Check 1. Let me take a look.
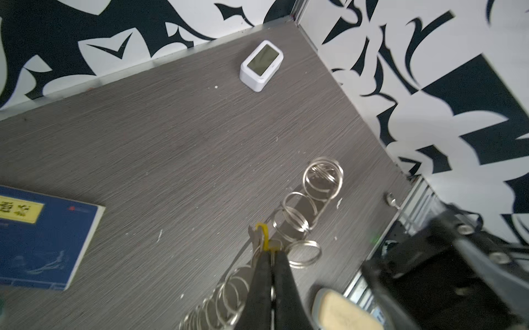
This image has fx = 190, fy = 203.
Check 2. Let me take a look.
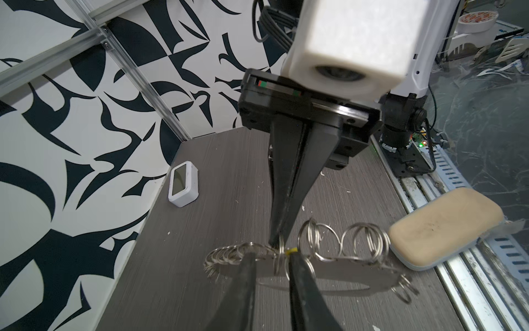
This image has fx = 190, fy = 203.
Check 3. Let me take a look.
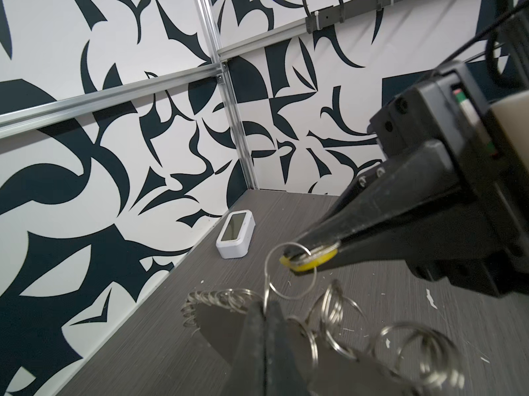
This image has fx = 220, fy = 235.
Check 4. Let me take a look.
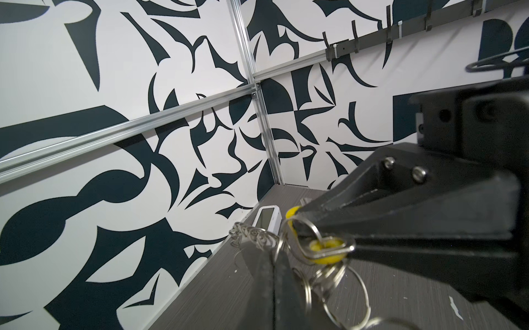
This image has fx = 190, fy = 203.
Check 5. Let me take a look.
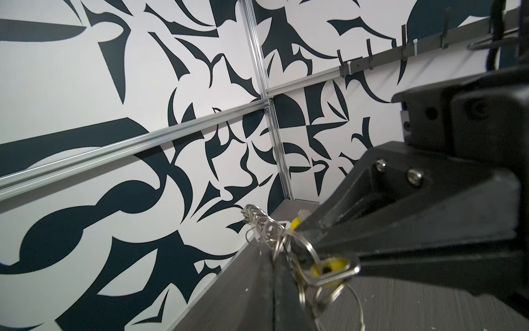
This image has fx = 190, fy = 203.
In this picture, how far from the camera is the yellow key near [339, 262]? around 3.0 inches
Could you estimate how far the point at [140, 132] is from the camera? around 17.0 inches
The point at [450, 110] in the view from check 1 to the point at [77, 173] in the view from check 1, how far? around 35.7 inches
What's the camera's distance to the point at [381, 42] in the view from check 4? around 19.0 inches
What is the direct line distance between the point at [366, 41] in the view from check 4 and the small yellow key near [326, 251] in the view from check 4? around 22.9 inches
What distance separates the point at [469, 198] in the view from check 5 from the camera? around 2.4 inches
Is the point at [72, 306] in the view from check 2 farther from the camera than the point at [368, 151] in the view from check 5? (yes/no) yes
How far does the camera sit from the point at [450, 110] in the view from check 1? around 20.4 inches
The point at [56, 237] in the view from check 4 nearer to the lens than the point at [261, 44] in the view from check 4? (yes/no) yes
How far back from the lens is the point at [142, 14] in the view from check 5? around 17.0 inches
